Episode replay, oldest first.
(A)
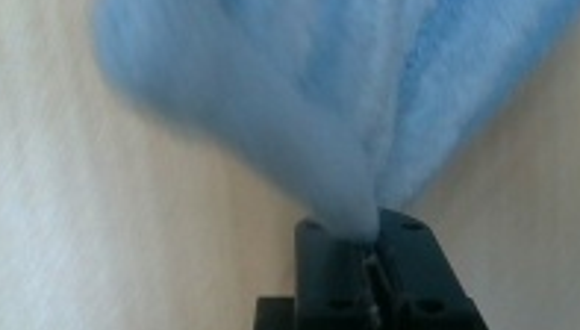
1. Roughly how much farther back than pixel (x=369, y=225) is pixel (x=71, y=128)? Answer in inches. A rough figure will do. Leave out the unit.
1
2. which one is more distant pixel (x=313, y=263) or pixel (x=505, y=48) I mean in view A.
pixel (x=505, y=48)
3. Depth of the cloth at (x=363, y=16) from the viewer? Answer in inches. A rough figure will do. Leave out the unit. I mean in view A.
5
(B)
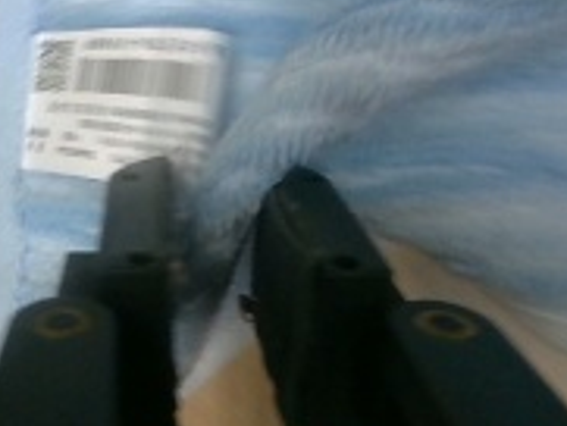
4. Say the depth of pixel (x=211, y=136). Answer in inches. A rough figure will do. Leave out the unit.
4
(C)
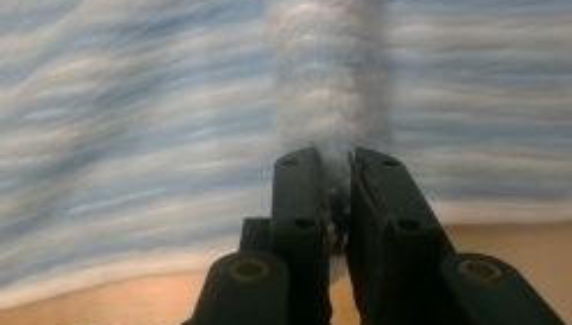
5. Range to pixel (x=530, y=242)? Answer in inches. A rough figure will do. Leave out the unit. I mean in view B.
4
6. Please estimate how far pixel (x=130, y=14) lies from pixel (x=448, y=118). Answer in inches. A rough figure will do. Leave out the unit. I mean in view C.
4
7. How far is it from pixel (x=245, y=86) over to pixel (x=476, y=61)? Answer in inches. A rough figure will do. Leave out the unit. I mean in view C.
3
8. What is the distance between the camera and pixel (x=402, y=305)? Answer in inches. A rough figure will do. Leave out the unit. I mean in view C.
3
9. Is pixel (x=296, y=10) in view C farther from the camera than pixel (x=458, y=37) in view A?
Yep
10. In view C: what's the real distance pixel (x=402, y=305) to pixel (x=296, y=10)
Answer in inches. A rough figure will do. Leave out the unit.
4
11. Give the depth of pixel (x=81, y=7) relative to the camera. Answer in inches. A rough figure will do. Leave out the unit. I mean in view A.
5
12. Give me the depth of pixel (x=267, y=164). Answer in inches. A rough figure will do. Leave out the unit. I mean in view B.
4
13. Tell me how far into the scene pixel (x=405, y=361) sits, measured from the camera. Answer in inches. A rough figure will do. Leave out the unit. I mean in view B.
3
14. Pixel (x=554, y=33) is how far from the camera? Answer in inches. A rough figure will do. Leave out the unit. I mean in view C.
7
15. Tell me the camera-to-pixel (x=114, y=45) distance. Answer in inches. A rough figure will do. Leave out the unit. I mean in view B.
5
